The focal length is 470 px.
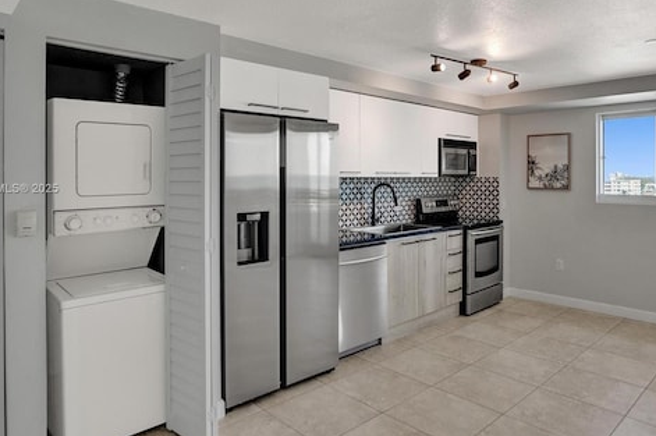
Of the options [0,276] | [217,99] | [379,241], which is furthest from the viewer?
[379,241]

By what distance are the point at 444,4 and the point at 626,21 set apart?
1115 millimetres

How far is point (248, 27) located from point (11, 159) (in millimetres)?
1467

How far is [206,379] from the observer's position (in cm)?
242

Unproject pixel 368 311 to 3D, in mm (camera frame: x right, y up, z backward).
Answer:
(324, -742, -3857)

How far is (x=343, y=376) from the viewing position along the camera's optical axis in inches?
136

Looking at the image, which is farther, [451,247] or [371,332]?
[451,247]

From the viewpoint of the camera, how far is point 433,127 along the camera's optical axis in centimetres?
477

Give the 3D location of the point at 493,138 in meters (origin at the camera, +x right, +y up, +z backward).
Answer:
(1.89, 0.91, -5.35)

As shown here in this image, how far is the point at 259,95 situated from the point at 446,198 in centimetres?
317

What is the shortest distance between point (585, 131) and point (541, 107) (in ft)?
1.70

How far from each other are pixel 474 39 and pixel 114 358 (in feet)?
9.30

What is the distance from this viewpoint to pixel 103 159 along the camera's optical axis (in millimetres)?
2498

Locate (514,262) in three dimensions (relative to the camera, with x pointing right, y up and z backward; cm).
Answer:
(219, -51, -562)

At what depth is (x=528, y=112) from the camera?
527 centimetres

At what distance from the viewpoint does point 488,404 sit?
3.03 meters

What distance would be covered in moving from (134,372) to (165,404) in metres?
0.28

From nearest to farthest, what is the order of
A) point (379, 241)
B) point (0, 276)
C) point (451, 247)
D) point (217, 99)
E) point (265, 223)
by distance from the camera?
point (0, 276), point (217, 99), point (265, 223), point (379, 241), point (451, 247)

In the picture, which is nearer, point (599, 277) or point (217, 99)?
point (217, 99)

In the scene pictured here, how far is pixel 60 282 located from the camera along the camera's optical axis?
266 cm

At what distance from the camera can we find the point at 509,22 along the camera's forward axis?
267cm

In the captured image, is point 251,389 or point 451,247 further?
point 451,247

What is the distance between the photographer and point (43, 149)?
216cm
